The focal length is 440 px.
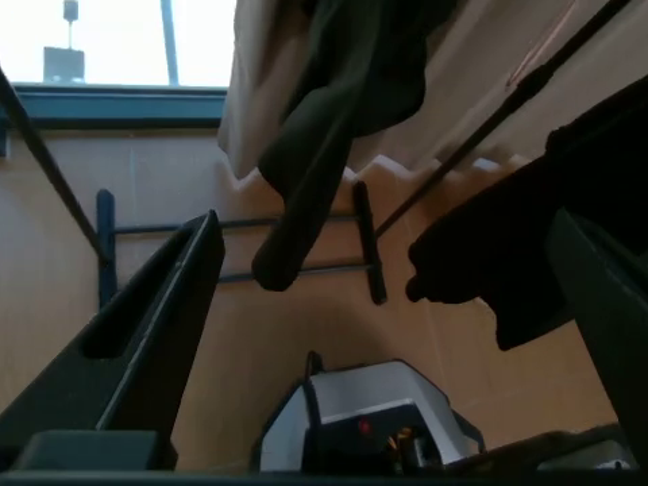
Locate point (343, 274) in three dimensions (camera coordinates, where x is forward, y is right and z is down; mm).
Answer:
(1376, 64, 98)

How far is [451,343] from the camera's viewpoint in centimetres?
139.7

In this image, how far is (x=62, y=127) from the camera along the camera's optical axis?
1.280m

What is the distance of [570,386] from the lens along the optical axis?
1459 mm

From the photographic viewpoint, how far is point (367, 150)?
136.5cm

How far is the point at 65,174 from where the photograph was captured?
1260 millimetres

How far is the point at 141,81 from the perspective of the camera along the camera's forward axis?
1.300 metres

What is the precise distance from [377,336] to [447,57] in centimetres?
80.6

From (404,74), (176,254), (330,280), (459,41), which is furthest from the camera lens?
(330,280)

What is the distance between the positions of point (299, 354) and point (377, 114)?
97.0cm

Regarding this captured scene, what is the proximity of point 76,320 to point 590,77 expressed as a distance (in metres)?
1.564

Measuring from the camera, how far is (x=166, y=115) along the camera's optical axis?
52.09 inches

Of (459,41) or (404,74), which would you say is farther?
(459,41)

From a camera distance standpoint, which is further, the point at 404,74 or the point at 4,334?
the point at 4,334

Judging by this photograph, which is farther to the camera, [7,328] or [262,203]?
[262,203]

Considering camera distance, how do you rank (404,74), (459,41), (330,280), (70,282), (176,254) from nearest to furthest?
(176,254)
(404,74)
(459,41)
(70,282)
(330,280)

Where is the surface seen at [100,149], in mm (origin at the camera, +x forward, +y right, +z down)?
(1306, -634, -268)

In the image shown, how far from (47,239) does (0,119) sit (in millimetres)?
349

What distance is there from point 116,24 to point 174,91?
266mm

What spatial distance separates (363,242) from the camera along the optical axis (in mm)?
1411

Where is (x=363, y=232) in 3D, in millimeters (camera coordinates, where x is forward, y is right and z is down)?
(1412, 130, -33)

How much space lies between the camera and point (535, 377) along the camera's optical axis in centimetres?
143.7

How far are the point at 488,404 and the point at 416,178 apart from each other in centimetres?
78.6
